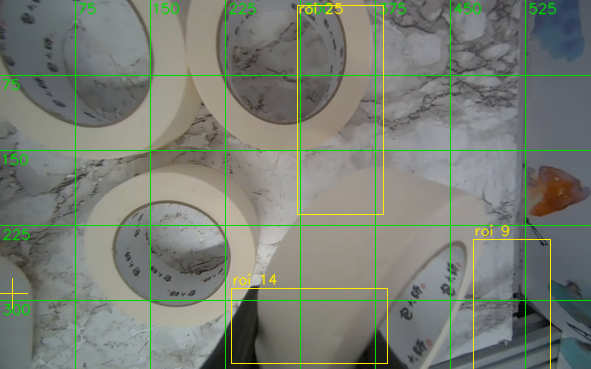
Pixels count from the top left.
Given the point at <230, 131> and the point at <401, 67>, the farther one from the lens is the point at <401, 67>.
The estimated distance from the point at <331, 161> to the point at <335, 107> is 5.4 cm.
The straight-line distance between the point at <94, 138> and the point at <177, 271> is 12.0 cm.
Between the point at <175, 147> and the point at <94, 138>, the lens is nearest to the point at <94, 138>.
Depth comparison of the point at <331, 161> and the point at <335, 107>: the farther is the point at <331, 161>.
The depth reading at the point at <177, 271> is 18.9 cm.
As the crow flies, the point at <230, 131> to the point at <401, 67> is 14.8 cm.
